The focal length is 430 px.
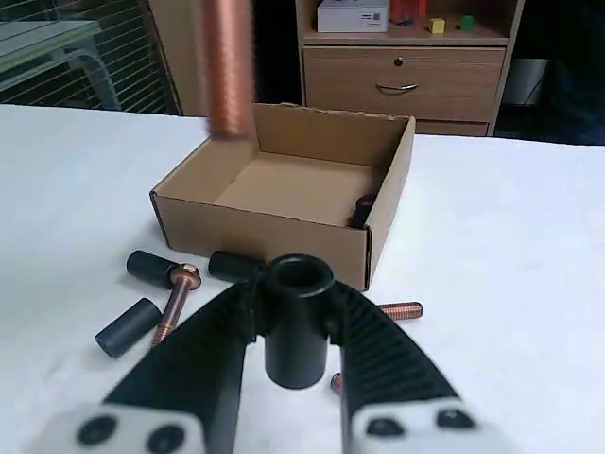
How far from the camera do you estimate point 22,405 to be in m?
0.235

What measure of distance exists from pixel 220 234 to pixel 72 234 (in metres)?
0.143

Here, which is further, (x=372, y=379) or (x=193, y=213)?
(x=193, y=213)

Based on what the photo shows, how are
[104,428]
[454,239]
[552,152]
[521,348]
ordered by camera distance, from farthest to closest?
[552,152], [454,239], [521,348], [104,428]

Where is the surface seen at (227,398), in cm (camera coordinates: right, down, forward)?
(-1.8, 3.7, 9.2)

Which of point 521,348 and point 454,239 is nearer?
point 521,348

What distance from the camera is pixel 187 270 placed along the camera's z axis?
28.8 cm

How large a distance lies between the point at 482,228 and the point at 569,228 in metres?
0.066

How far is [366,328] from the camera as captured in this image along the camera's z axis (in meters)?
0.112

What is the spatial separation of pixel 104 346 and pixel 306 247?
0.132 m

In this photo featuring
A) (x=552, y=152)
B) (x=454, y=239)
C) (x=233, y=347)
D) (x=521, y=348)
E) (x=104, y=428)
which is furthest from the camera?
(x=552, y=152)

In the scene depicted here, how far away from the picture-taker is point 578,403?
0.729 ft

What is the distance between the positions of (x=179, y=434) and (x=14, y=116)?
2.061 feet

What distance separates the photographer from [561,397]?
225 mm

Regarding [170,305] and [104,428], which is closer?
[104,428]

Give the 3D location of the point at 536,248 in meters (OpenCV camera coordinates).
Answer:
(0.166, 0.015, 0.316)

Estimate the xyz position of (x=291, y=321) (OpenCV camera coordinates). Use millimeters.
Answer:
(-6, 28, 125)

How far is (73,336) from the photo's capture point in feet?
0.887

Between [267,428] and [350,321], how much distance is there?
12.7 centimetres

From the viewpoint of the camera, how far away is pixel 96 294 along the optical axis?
0.296m

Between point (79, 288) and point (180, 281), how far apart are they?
0.262ft

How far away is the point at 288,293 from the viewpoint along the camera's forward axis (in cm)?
12.1

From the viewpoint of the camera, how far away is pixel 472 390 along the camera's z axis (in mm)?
231
